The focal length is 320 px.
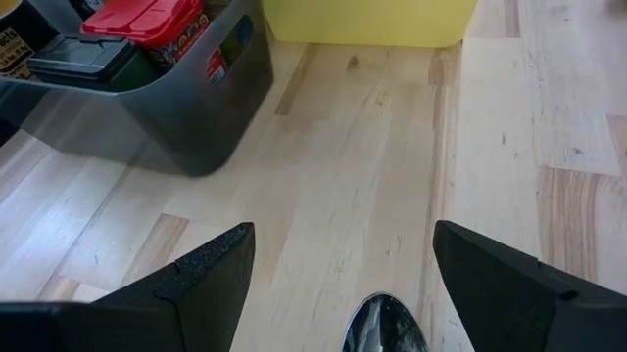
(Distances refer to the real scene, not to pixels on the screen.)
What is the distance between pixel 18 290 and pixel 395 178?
236mm

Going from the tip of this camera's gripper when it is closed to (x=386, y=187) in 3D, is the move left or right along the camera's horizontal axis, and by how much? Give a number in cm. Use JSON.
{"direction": "right", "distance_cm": 3.2}

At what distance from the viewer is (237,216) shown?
19.5 centimetres

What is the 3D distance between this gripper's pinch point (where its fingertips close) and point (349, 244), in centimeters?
6.8

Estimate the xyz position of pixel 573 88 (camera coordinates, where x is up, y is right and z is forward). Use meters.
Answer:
(0.063, 0.177, 0.215)

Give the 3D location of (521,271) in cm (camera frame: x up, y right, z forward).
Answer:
(-2.0, 4.5, 6.8)

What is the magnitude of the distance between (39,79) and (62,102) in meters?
0.019

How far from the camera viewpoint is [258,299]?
0.165 meters

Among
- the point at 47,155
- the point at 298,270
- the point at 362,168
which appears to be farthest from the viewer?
the point at 47,155

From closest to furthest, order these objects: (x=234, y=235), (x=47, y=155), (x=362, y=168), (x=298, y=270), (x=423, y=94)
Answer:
(x=234, y=235) → (x=298, y=270) → (x=362, y=168) → (x=423, y=94) → (x=47, y=155)

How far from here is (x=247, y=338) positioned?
0.155m

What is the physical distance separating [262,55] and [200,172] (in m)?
0.098

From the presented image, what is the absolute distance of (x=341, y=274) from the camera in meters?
0.166

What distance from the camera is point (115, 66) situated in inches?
6.39

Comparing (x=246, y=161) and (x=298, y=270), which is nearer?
(x=298, y=270)

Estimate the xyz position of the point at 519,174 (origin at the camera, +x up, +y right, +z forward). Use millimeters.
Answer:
(3, 119, 184)

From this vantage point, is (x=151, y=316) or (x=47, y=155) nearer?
(x=151, y=316)

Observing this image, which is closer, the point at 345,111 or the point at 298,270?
the point at 298,270

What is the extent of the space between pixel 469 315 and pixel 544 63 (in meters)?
0.230

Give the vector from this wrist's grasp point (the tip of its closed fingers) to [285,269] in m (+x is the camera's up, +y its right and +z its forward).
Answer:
(-0.030, -0.027, 0.063)

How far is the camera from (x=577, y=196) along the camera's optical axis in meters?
0.172

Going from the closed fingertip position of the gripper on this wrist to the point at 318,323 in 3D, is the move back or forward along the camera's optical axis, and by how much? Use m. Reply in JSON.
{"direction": "forward", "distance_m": 0.045}

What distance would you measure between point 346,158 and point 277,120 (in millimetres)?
64

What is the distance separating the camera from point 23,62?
0.625 ft

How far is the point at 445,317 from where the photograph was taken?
148 millimetres

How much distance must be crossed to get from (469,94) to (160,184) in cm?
22.7

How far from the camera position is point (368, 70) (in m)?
0.254
